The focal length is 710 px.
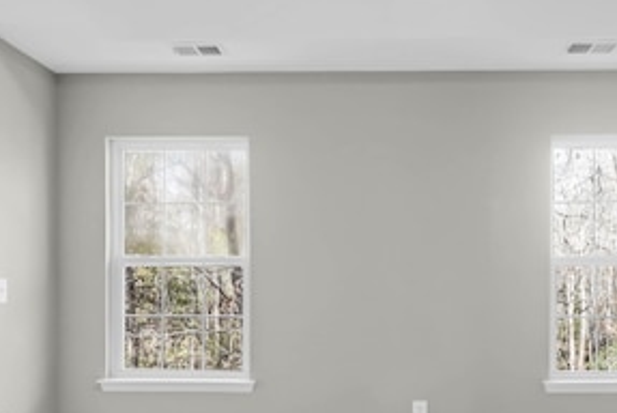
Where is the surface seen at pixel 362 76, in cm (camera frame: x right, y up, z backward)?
(34, 78, -444)

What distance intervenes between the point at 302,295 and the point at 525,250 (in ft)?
4.55

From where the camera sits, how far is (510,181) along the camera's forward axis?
4.26m

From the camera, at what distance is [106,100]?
15.2 ft

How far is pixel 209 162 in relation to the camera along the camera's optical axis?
461 centimetres

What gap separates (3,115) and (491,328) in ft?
9.77

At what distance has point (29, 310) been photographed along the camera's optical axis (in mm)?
4234

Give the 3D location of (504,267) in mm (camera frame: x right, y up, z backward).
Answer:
(1189, -371, -4205)

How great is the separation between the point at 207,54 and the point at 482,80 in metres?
1.62

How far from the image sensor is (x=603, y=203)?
14.0 feet

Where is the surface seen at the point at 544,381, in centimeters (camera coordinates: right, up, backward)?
(142, -105, -408)

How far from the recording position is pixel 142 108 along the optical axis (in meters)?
4.61

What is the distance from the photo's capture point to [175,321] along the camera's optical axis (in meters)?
4.54

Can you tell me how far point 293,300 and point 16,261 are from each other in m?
1.56

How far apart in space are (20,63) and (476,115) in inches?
103

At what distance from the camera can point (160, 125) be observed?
4.59 metres

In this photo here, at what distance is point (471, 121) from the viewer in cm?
432

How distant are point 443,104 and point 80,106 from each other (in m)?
2.23
